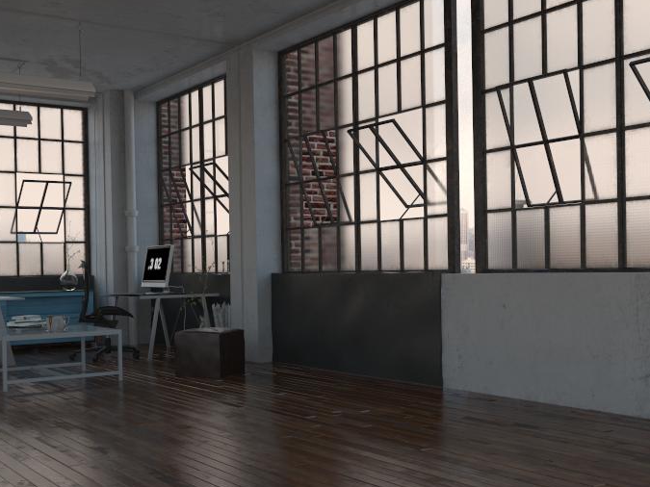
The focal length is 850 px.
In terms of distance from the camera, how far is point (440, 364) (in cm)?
660

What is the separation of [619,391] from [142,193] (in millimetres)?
7418

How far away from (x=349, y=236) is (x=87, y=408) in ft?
9.73

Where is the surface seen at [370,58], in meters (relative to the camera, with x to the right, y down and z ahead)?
(0.40, -1.64, 7.62)

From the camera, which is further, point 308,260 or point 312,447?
point 308,260

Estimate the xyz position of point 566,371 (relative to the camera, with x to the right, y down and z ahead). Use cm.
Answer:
(160, 85, 562)

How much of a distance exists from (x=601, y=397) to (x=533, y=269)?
1048 millimetres

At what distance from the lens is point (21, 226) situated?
1136 centimetres

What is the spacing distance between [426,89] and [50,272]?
21.0 feet

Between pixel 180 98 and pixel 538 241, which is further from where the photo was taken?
pixel 180 98

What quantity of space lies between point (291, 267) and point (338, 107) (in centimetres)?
172

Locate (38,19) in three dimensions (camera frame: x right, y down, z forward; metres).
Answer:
(-2.62, -2.04, 7.90)

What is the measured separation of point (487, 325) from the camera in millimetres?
6217

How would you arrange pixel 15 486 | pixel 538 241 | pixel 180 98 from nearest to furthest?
1. pixel 15 486
2. pixel 538 241
3. pixel 180 98

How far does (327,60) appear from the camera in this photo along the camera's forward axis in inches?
321

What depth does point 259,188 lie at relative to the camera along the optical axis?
8.66 metres

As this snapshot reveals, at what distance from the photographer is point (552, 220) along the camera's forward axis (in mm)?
5917

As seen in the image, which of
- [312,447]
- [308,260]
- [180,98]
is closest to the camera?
[312,447]

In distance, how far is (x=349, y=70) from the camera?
787 centimetres

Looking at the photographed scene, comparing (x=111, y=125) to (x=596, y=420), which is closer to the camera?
(x=596, y=420)

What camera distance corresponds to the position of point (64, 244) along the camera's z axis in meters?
11.4

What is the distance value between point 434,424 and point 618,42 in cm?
268

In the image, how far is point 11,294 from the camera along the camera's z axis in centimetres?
1029
